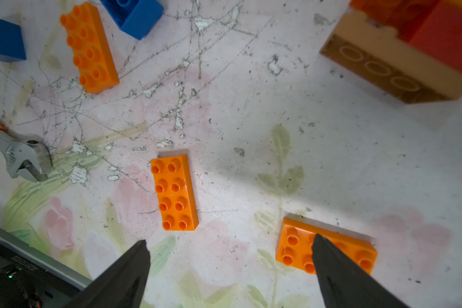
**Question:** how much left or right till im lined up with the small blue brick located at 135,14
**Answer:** The arm's lateral step to align the jaws with the small blue brick located at 135,14 is 2.7 in to the left.

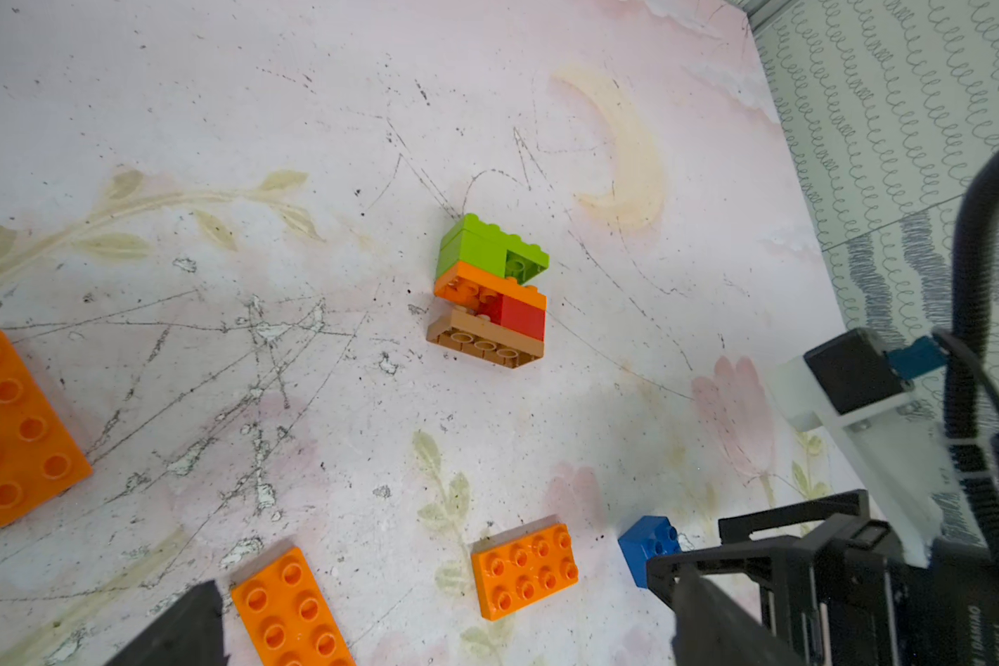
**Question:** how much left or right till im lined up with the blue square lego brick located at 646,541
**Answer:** The arm's lateral step to align the jaws with the blue square lego brick located at 646,541 is 4.9 in to the right.

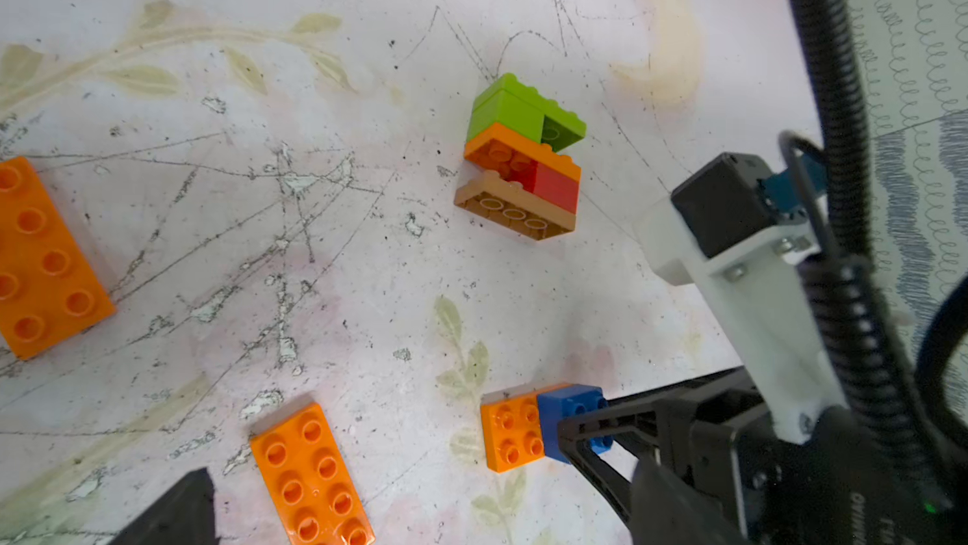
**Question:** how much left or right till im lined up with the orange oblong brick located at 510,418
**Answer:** The arm's lateral step to align the jaws with the orange oblong brick located at 510,418 is 1.8 in to the right.

